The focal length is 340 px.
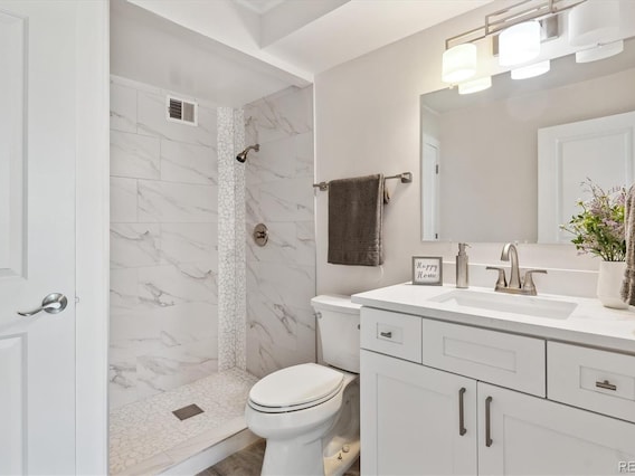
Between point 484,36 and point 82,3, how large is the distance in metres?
1.55

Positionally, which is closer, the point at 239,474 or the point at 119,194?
the point at 239,474

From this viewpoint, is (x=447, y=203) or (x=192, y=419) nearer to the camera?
(x=447, y=203)

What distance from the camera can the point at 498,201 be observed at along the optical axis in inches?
57.9

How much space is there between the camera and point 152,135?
2.42m

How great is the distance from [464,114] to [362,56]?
73 cm

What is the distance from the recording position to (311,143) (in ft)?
7.29

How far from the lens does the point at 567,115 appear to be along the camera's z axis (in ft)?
4.26

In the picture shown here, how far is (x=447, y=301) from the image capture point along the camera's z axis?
1.40m

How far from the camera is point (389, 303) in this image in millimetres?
1233

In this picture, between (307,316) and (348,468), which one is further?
(307,316)

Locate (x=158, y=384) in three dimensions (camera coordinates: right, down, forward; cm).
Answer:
(-110, 102, 243)

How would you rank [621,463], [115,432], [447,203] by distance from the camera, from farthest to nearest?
[115,432] > [447,203] > [621,463]

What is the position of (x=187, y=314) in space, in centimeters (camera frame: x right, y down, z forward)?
(-96, 57, 259)

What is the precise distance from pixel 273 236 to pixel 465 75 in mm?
1577

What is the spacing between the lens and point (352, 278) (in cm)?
202

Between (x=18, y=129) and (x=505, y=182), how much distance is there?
1821mm

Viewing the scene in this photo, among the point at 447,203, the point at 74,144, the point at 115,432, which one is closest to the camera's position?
the point at 74,144

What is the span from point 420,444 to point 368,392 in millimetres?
244

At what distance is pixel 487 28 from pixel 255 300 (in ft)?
7.21

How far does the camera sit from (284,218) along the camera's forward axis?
7.93 ft

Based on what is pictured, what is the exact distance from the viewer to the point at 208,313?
8.85ft

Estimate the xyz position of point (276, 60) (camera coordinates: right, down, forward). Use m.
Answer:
(-0.23, -1.03, 1.99)
